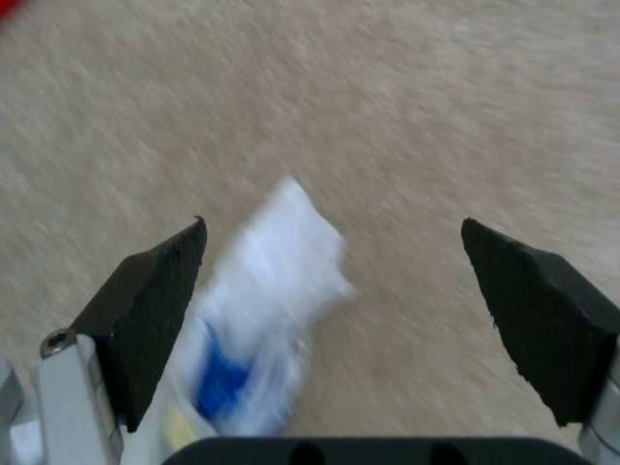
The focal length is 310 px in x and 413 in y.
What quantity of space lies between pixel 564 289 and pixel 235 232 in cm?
22.2

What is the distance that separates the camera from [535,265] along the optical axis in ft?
0.289

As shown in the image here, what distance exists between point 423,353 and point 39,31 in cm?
43.2

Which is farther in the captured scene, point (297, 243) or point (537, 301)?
point (297, 243)

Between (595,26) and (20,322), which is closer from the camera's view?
(20,322)

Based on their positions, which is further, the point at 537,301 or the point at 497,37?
the point at 497,37

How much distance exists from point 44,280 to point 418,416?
0.990 feet

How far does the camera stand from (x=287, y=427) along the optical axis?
0.222 m

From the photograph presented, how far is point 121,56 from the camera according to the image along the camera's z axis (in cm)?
31.1

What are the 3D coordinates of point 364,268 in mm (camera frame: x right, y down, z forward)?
(43, 22, 254)

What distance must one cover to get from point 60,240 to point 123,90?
118 millimetres

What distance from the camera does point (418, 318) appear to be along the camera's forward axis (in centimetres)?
24.3

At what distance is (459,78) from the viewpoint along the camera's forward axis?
0.302 meters

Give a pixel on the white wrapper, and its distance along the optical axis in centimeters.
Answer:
[270,303], 23.6 centimeters

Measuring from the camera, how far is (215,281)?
0.798ft

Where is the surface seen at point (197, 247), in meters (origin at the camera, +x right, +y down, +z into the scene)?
(-0.042, 0.004, 0.117)

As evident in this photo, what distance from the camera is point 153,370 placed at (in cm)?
8.5

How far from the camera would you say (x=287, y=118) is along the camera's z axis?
0.954 feet
